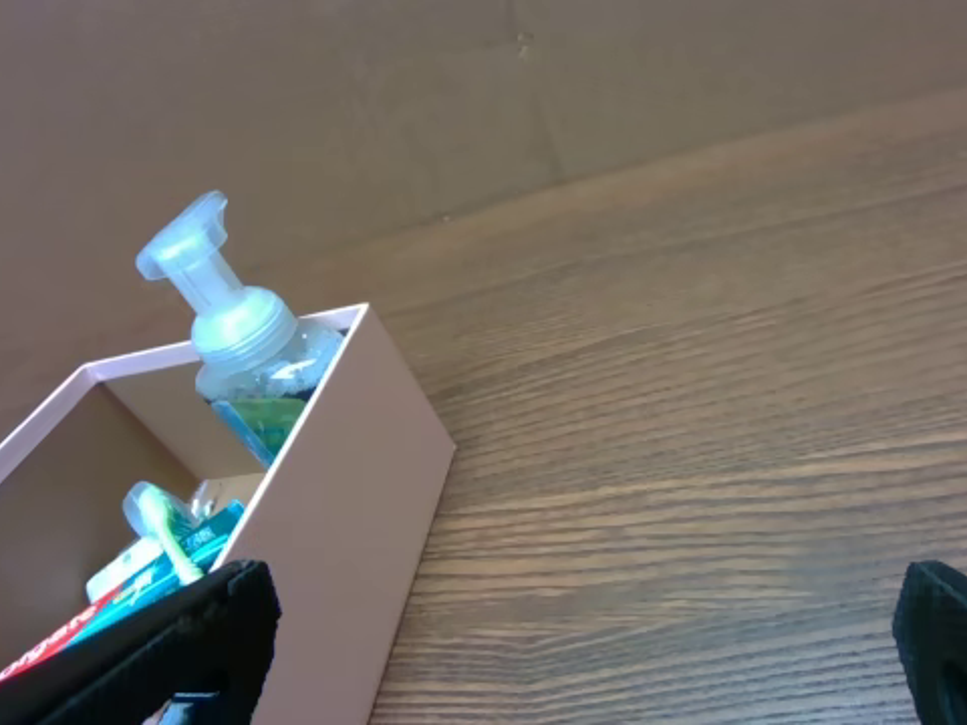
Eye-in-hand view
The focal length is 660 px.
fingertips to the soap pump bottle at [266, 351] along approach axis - 19 cm
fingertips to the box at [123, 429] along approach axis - 25 cm
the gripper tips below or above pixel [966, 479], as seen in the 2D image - below
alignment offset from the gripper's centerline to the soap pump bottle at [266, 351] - left: 14 cm; down: 4 cm
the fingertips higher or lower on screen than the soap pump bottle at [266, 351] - lower
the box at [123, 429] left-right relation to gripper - left
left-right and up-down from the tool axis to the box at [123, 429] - left: 26 cm; down: 12 cm
